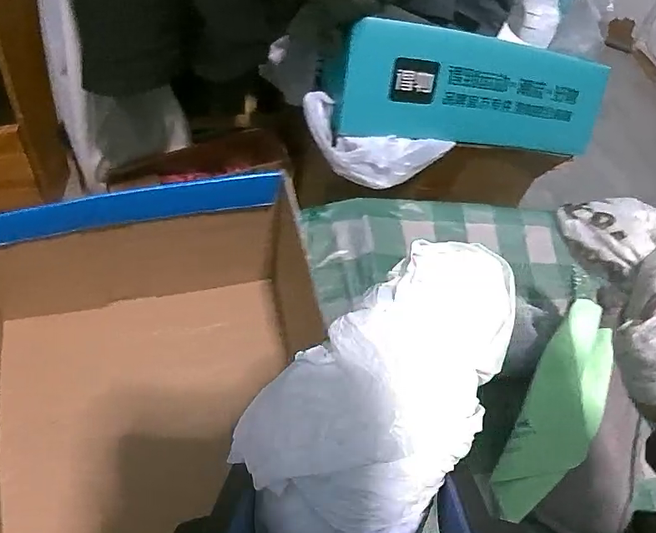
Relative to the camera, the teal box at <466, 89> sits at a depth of 54.1 cm.
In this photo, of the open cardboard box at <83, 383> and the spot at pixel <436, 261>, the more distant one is the open cardboard box at <83, 383>.
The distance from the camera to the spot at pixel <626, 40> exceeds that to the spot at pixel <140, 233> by 131.3 cm.
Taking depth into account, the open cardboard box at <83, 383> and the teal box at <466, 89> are 48.2 cm apart.
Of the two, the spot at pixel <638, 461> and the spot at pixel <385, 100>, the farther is the spot at pixel <385, 100>.
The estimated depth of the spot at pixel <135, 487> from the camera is 28.4 cm.
